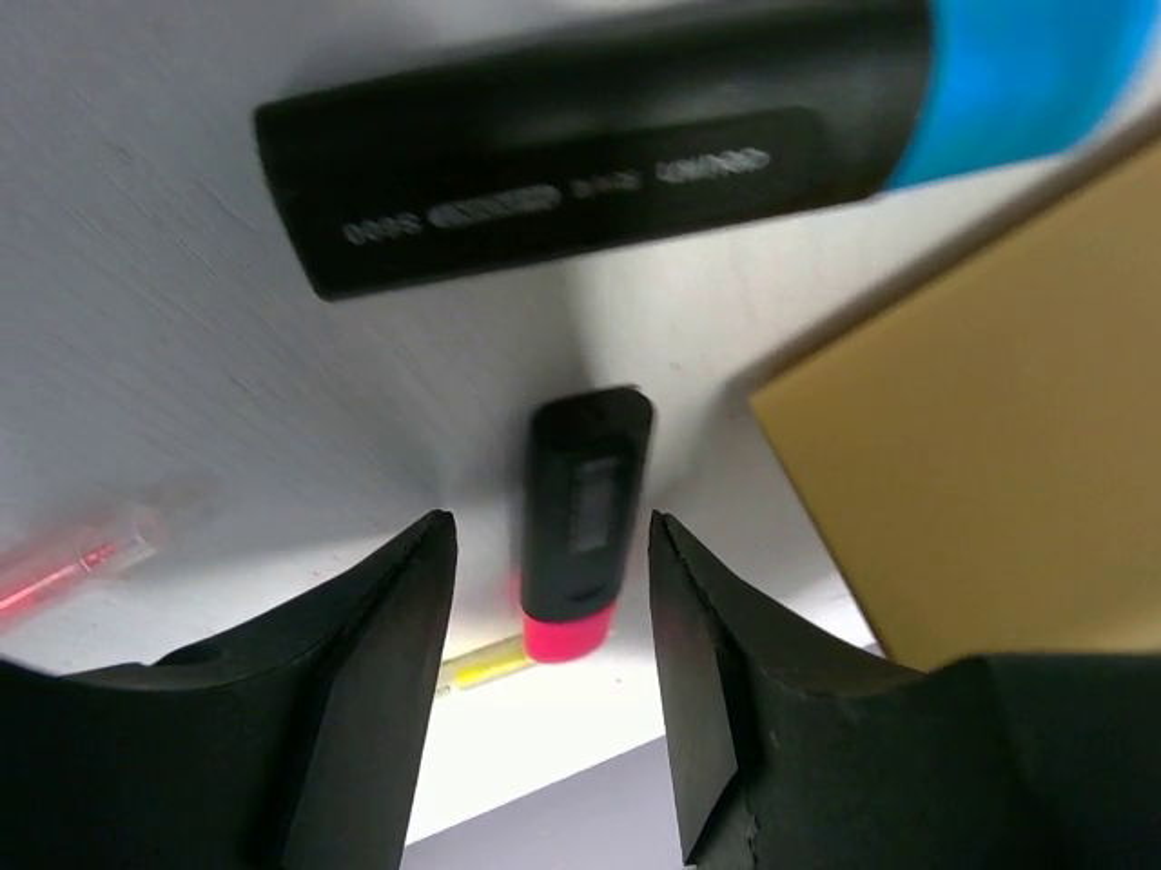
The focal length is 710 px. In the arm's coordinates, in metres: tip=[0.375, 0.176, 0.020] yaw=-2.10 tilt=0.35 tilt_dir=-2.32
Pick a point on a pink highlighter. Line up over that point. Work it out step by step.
Pink highlighter: at (586, 439)
Going straight down, the gripper lands at: (550, 524)
Offset right in the picture ≈ 0.008 m
Offset up in the picture ≈ 0.028 m
Picture right, in the arm's axes = (cos(yaw), sin(yaw)) = (cos(-2.10), sin(-2.10)) = (-0.505, -0.863)
Picture up, in the arm's axes = (-sin(yaw), cos(yaw)) = (0.863, -0.505)
Move = offset right × picture right + offset up × picture up = 0.008 × (-0.505, -0.863) + 0.028 × (0.863, -0.505) = (0.020, -0.021) m
New position = tip + move = (0.375, 0.176) + (0.020, -0.021) = (0.395, 0.155) m
Length of the move = √(0.020² + (-0.021)²) = 0.029 m
Lined up before moving (within 0.02 m)? 0.029 ≥ 0.02, so no
